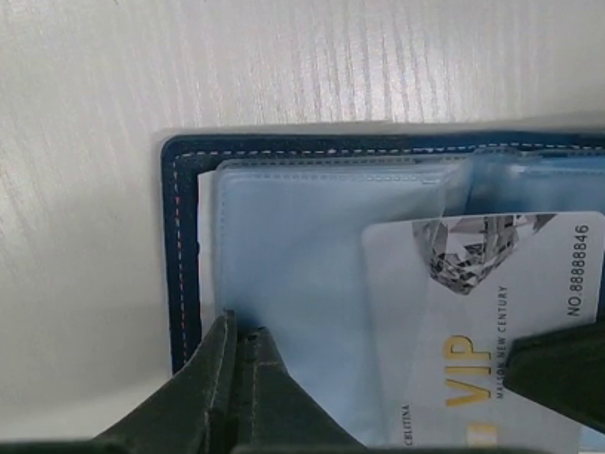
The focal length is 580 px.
How far is point (x=86, y=189) from where the picture was taken in cm?
=> 12.9 cm
Who is nearer to the camera, point (x=60, y=24) or the pale credit card at (x=493, y=334)?
=> point (x=60, y=24)
I need to know if point (x=312, y=389) is closer than 8 cm to the camera.
=> no
Point (x=9, y=80) — depth in cm?
=> 11.7 cm
